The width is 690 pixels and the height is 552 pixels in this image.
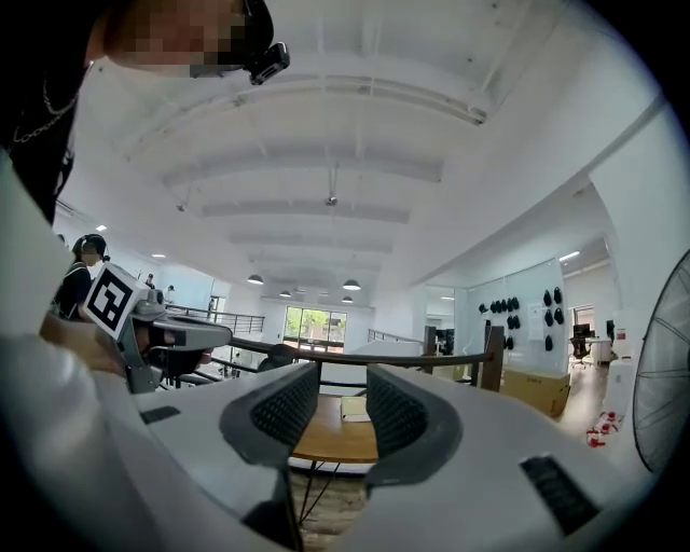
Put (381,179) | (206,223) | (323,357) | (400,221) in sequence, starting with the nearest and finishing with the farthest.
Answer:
(323,357), (381,179), (400,221), (206,223)

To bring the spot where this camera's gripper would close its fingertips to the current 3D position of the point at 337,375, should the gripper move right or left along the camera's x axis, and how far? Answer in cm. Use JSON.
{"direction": "left", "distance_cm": 11.8}

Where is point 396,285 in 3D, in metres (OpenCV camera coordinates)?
(1.320, 0.119, 4.169)

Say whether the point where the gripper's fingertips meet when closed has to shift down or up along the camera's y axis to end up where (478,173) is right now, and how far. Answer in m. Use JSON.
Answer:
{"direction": "up", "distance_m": 1.255}

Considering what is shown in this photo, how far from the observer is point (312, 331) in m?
6.099

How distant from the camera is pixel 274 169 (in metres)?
2.228

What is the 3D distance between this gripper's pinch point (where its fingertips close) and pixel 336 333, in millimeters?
6287

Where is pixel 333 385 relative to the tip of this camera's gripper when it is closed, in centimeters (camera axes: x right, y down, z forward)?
(-8.5, 73.3, 99.4)

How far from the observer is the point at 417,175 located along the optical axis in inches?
85.18

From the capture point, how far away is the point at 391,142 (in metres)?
1.834

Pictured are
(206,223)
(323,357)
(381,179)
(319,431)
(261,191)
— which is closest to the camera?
(319,431)

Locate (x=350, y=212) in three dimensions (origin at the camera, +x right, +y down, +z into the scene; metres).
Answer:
(0.112, -1.515, 3.480)

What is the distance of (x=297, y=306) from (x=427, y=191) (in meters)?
5.773

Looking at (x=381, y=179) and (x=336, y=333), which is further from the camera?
(x=336, y=333)

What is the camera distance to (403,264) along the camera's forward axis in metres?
3.714

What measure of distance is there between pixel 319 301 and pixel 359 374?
4283 mm

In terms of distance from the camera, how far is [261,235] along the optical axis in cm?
456.4

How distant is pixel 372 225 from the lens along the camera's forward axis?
3.937 meters

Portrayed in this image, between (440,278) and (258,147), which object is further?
(440,278)

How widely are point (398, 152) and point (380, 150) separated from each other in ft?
0.891

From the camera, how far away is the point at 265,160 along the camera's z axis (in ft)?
7.115

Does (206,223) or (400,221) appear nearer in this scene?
(400,221)

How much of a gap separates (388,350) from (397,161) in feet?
9.915

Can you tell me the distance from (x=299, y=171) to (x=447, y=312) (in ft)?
23.202

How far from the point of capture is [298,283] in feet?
21.527

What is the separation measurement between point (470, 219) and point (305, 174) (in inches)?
103.91

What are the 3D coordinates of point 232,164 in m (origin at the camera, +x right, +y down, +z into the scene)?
(-2.005, -2.057, 2.171)
